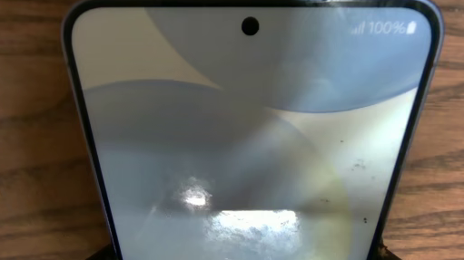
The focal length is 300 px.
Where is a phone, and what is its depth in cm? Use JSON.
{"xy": [251, 94], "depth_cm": 6.0}
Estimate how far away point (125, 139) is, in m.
0.065
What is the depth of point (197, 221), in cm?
7.5
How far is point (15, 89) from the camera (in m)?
0.071
